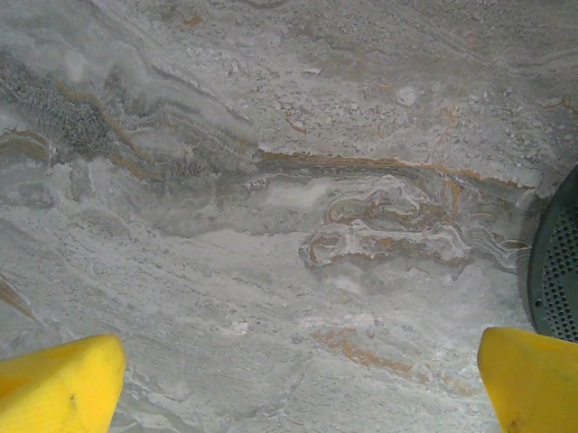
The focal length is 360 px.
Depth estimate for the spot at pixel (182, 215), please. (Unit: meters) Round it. About 0.21 meters.
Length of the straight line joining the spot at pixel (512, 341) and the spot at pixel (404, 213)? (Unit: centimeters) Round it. Estimated: 13 centimeters.
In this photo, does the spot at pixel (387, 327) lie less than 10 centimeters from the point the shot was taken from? no
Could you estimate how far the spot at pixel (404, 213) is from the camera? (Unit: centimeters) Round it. I'd say 21 centimeters.
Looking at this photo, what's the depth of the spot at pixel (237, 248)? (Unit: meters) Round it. Estimated at 0.21 meters.
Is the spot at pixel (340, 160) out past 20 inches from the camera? no
